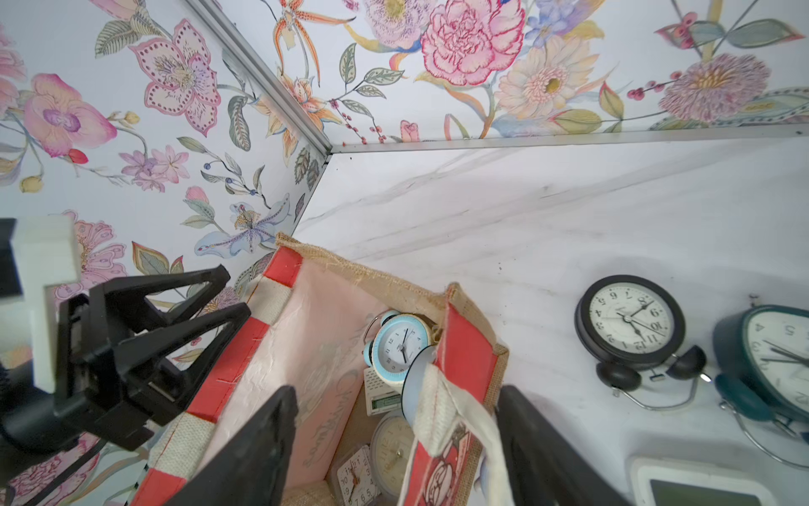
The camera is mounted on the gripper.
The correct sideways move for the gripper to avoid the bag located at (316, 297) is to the right.
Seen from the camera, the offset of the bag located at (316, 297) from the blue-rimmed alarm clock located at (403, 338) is 0.09 m to the left, 0.06 m up and 0.05 m back.
